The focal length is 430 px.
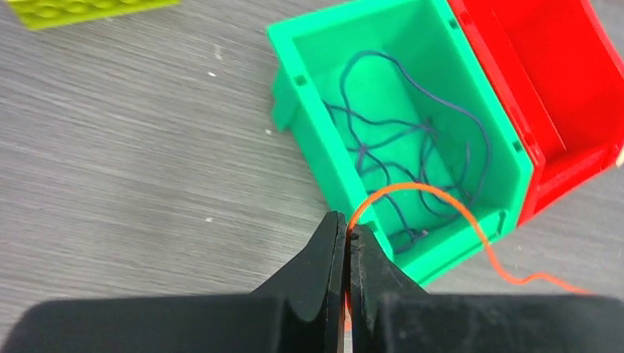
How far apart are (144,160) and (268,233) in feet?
0.302

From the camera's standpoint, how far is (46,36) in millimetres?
296

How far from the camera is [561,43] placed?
1.080 feet

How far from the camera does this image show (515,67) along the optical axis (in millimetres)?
369

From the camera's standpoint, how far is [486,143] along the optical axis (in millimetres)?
277

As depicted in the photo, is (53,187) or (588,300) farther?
(53,187)

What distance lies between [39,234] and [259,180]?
0.433 ft

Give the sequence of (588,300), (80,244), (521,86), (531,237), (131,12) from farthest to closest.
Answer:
(521,86) → (531,237) → (131,12) → (80,244) → (588,300)

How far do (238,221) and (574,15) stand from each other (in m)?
0.292

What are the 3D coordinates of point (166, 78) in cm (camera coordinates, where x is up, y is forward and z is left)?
(6.6, 30.6, 9.8)

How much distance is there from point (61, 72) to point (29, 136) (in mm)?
45

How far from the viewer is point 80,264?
0.272 metres

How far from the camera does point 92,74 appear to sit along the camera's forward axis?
0.973 ft

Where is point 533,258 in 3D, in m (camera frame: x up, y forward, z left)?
(-0.067, 0.337, -0.181)

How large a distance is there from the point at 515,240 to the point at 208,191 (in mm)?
241

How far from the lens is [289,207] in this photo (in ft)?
0.999

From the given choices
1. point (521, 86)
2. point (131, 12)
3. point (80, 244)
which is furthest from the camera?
point (521, 86)

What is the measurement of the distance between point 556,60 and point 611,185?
0.428 feet

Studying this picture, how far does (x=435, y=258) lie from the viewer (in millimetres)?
276

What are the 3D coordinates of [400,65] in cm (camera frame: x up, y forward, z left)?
(8.4, 32.6, -6.8)

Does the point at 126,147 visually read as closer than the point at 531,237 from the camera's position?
Yes

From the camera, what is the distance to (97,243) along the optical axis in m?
0.276

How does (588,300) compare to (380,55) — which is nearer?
(588,300)
